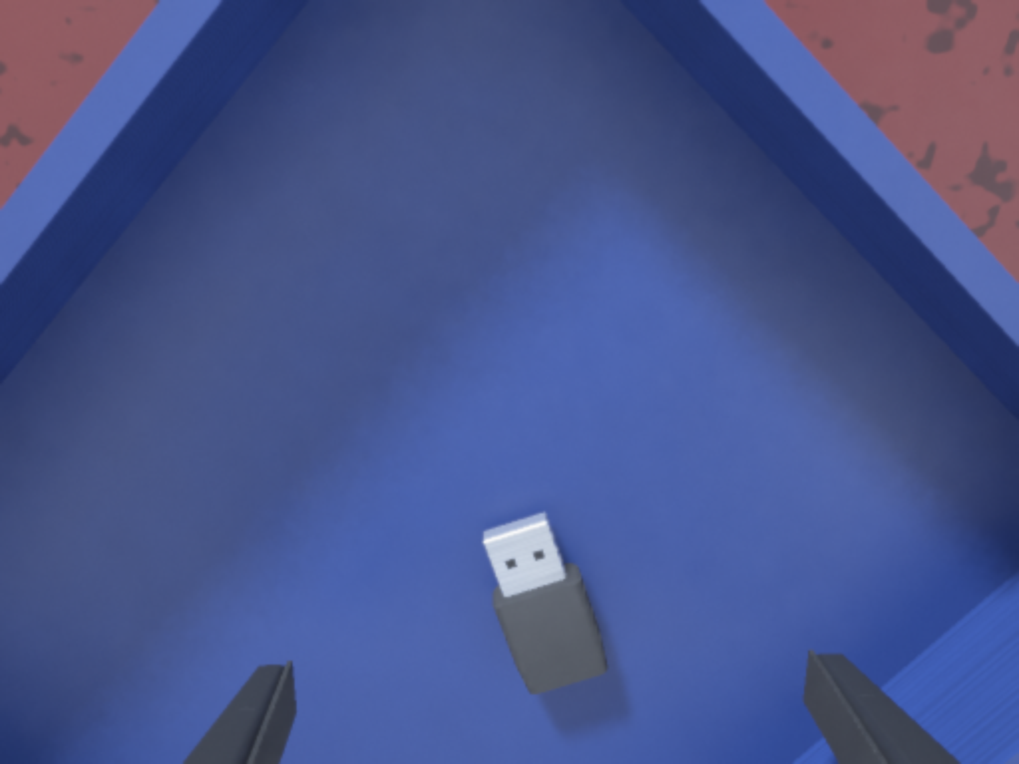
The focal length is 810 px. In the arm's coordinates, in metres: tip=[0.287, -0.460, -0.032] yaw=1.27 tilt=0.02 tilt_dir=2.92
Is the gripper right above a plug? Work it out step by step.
Plug: at (544, 607)
Going straight down, the gripper lands at: (547, 642)
Error right in the image ≈ -0.001 m
Error up in the image ≈ 0.007 m
Image right, in the arm's axes = (cos(yaw), sin(yaw)) = (cos(1.27), sin(1.27)) = (0.296, 0.955)
Image up, in the arm's axes = (-sin(yaw), cos(yaw)) = (-0.955, 0.296)
Move = error right × image right + error up × image up = -0.001 × (0.296, 0.955) + 0.007 × (-0.955, 0.296) = (-0.007, 0.001) m
New position = tip + move = (0.287, -0.460) + (-0.007, 0.001) = (0.280, -0.459) m
Distance to move = √((-0.007)² + 0.001²) = 0.007 m
Lined up (within 0.02 m)? 0.007 < 0.02, so yes
